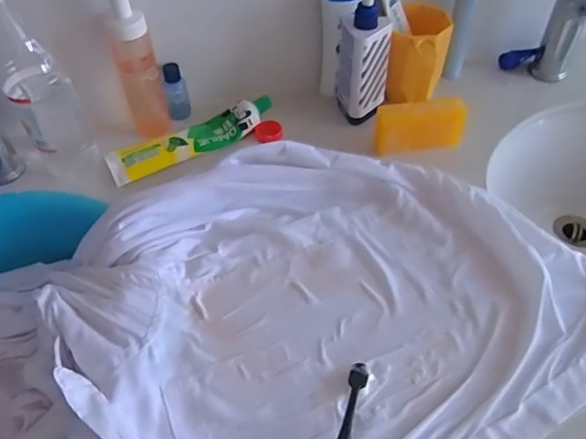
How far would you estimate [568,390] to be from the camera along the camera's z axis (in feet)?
1.389

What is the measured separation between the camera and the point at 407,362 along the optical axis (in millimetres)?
448

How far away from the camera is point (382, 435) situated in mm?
404

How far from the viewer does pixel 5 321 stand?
526 millimetres

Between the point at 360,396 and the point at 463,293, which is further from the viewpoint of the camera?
the point at 463,293

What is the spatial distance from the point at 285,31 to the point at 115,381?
1.520ft

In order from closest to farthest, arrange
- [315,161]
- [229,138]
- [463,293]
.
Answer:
[463,293]
[315,161]
[229,138]

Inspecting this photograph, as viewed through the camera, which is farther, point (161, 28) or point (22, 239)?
point (161, 28)

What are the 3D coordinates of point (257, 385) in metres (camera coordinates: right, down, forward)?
(-0.030, 0.139, 0.437)

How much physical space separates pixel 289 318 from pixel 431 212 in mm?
190

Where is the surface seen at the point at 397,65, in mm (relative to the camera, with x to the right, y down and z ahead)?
(128, -188, 638)

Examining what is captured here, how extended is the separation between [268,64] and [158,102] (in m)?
0.154

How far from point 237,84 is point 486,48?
13.69 inches

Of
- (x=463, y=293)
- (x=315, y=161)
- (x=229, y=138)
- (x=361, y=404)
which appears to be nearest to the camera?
(x=361, y=404)

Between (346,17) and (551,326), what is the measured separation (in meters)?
0.395

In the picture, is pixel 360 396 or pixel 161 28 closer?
pixel 360 396

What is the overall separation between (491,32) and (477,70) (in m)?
0.054

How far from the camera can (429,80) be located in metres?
0.626

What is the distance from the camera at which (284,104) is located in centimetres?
71.0

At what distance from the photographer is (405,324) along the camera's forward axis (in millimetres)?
470

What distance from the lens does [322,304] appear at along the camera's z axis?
487 millimetres

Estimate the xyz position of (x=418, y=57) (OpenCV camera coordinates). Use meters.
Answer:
(0.148, -0.192, 0.618)

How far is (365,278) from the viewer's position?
50.1 cm
